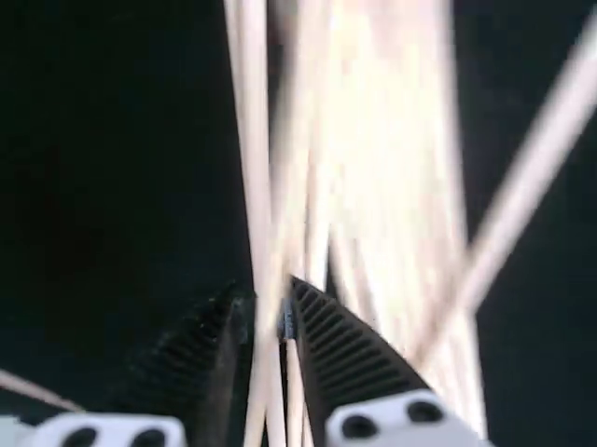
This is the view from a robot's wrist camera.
Operator: Estimate the distance that separates pixel (210, 250) and pixel (520, 135). In inches, please. Leave out the unit.
Robot: 3.7
Operator: What's the range from the camera to pixel (183, 141)? In inches, please. Leave out the unit.
Robot: 4.5
Operator: Can you estimate how far pixel (183, 141) is from pixel (557, 238)? In inches, please. Leave out the unit.
Robot: 4.4
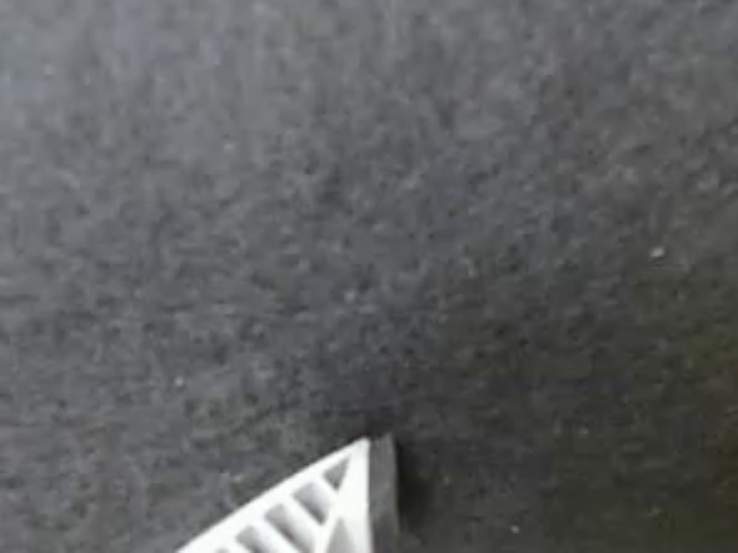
Operator: Estimate the distance that separates pixel (310, 225) and pixel (340, 389). In inches, please. Leave out the unit.
Robot: 0.6
Operator: What's the range from the camera to pixel (56, 439)? In inches, please. Leave out the unit.
Robot: 3.8
Operator: Can you estimate how far pixel (642, 367) is from pixel (350, 252)? In inches, please. Leave out the unit.
Robot: 1.0
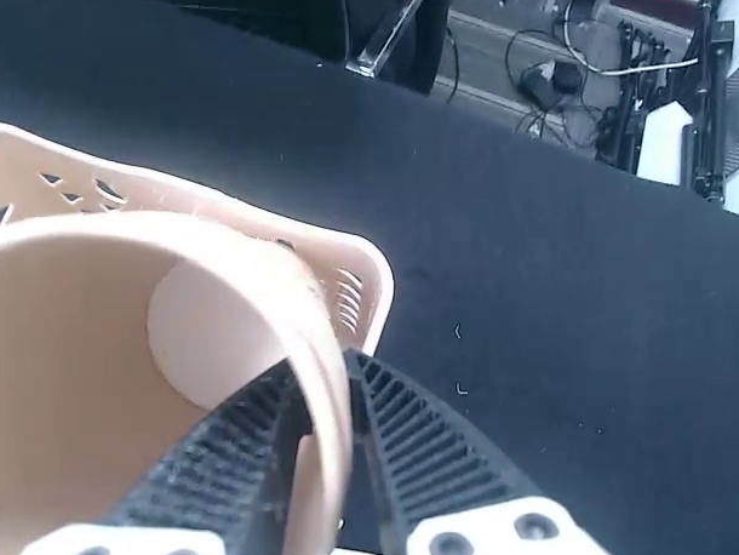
Operator: Estimate the distance that separates pixel (543, 89) and pixel (634, 218). In inches, please. Leave out the unit.
Robot: 37.7
Operator: What's the range from the camera to pixel (634, 218)? In inches, please. Leave out the unit.
Robot: 14.2
Operator: Can you estimate how far pixel (436, 456) is from pixel (91, 107)? In inches, please. Leave out the unit.
Robot: 14.2
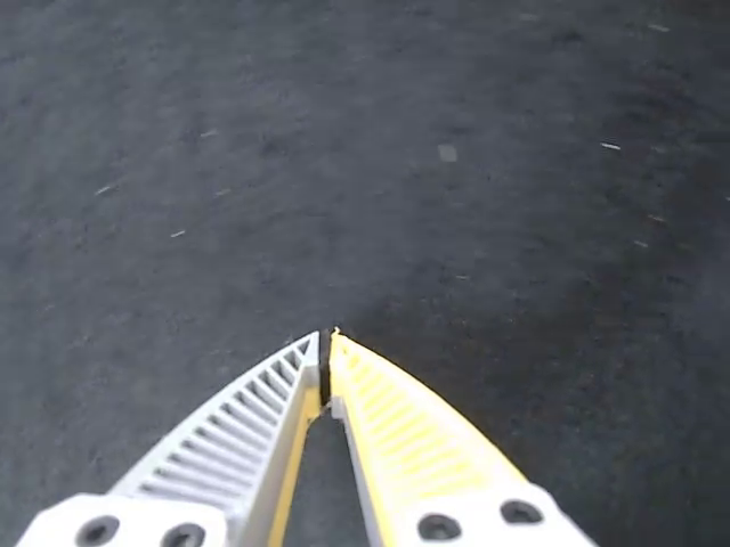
Operator: Estimate the distance that separates pixel (463, 298) and pixel (80, 98). In inches, please. Leave out the unit.
Robot: 3.9
Operator: What's the range from the camera to pixel (537, 221)? In inches, please. Leave out the unit.
Robot: 4.3
Operator: Can you estimate how far pixel (565, 259) is from pixel (430, 201)? In inches, please. Leave out the unit.
Robot: 1.2
